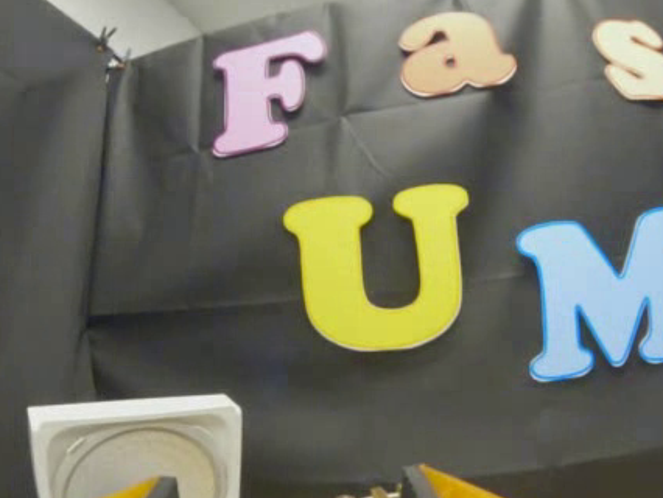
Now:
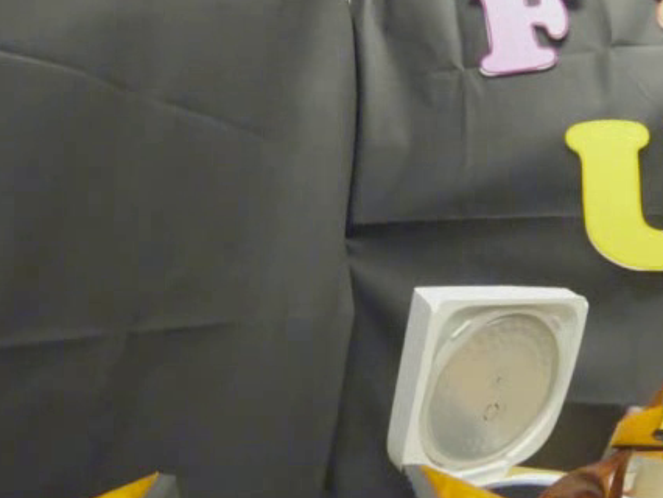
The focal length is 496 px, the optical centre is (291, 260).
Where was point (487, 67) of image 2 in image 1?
[219, 148]
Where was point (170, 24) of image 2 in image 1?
out of view
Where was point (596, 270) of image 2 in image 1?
[324, 352]
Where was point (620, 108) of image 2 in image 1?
[344, 182]
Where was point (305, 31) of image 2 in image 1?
[50, 120]
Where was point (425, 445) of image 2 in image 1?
out of view
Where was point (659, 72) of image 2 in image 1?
[393, 137]
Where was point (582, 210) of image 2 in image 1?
[303, 294]
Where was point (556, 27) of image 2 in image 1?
[291, 98]
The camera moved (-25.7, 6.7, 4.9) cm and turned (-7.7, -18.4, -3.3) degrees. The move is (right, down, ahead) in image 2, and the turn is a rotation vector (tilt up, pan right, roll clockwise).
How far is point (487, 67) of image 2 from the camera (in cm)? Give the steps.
In image 1: (219, 148)
Lens distortion: too large to triangulate
Estimated depth ≈ 106.8 cm
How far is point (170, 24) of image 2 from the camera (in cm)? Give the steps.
In image 1: out of view, so can't triangulate
Estimated depth ≈ 76.3 cm
